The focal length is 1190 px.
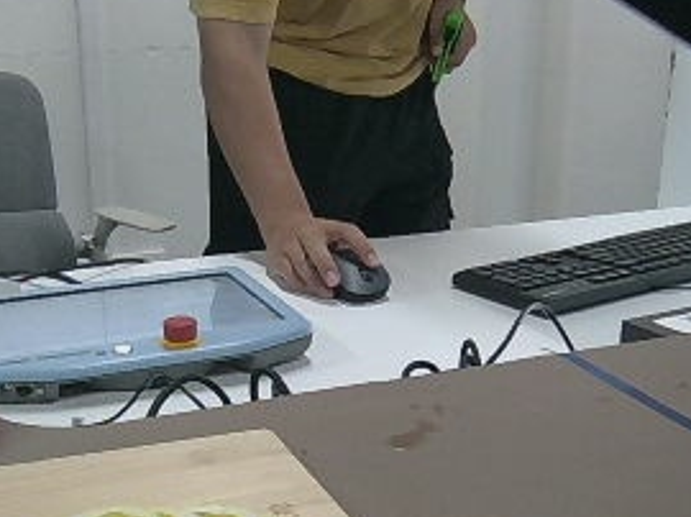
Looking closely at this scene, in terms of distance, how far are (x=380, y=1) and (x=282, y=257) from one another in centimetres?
45.2

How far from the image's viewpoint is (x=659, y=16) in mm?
130

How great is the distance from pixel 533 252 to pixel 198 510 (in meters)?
0.96

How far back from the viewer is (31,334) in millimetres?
1024

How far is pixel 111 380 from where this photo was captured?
960mm

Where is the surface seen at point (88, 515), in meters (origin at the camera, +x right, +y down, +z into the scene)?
(-0.107, 0.107, 0.487)

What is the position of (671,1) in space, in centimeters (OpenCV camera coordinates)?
(3.4, -2.7, 12.8)

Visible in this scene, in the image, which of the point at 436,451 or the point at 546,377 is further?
the point at 546,377

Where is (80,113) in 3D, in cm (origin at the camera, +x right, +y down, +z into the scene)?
(-55.4, -29.9, 254.5)

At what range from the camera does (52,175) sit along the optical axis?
2.19 m

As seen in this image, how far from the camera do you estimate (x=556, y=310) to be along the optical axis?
1194 mm

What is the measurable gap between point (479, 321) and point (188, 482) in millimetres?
661

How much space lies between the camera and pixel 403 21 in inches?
64.39

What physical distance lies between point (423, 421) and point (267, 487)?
148 mm

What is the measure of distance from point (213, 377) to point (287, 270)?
0.946ft

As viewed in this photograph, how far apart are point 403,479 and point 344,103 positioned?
113.3cm

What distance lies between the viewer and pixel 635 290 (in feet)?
4.12

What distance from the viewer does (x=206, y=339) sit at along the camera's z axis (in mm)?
1018

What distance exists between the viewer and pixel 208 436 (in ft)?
1.94
